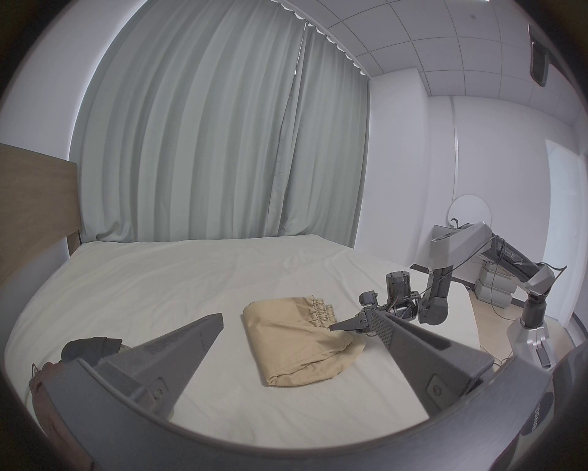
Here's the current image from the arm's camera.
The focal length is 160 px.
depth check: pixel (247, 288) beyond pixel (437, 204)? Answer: no
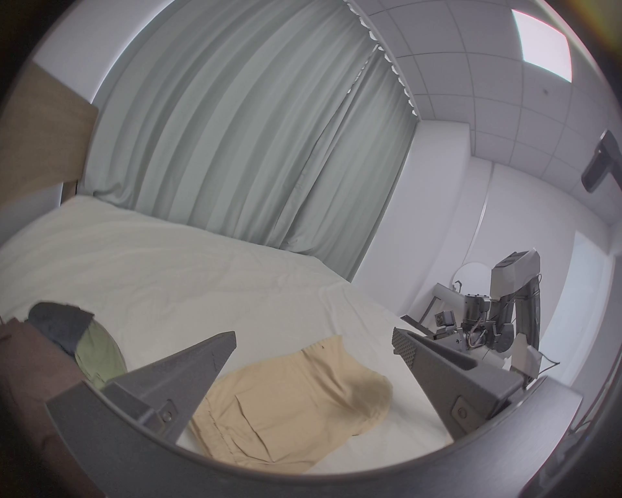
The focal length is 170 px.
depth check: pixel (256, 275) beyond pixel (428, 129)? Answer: no
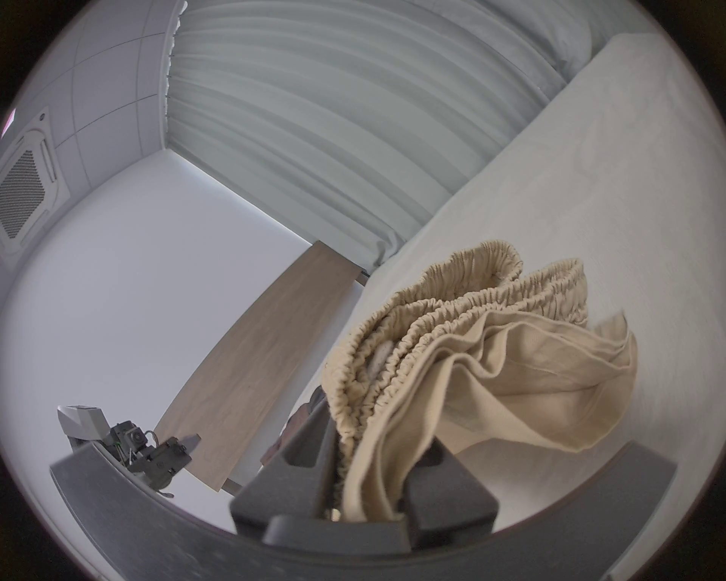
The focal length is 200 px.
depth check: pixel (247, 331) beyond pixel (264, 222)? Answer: no
